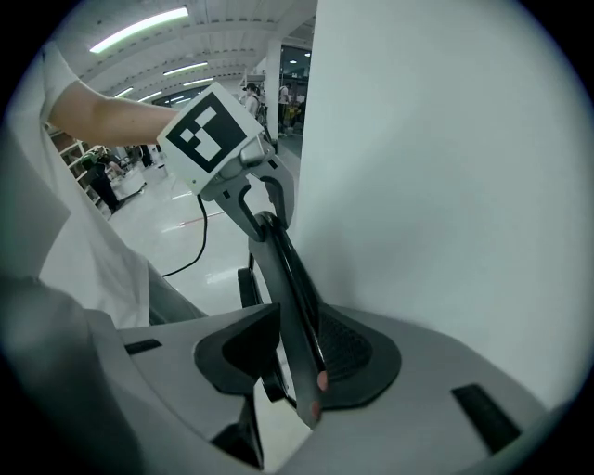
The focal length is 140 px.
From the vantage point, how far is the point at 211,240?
1354 millimetres

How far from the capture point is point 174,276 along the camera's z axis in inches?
41.34

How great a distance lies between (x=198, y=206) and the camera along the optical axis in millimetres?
1696

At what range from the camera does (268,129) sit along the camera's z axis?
2.849 m

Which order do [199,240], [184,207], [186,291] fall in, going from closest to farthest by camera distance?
[186,291] < [199,240] < [184,207]

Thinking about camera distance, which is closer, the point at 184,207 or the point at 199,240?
the point at 199,240

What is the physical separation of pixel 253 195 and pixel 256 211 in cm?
37.1

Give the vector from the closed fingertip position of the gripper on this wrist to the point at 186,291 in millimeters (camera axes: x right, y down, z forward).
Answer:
(-988, 430, 878)

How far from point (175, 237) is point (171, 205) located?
808 mm

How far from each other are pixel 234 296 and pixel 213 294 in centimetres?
18.3

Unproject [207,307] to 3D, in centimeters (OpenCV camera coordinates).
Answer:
(-74.0, 57.0, 93.7)

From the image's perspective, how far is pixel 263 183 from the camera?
83.87 inches

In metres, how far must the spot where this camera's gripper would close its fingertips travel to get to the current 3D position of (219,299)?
1.187

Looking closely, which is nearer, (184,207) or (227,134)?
(227,134)

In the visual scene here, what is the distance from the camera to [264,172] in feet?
0.533

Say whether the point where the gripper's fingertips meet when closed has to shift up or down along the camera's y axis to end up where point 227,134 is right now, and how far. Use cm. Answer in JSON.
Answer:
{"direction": "up", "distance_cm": 14.2}

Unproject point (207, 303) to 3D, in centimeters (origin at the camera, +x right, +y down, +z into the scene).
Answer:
(-74.8, 54.5, 95.4)

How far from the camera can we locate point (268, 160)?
15.7cm

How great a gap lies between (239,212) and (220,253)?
1306 mm

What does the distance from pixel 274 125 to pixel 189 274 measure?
3484 mm

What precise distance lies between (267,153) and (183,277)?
57.87 inches

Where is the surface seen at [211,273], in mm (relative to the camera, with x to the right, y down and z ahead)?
(-802, 332, 1128)

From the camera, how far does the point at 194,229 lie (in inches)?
56.28

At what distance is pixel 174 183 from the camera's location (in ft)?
6.939

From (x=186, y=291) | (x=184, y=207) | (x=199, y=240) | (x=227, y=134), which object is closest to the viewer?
(x=227, y=134)
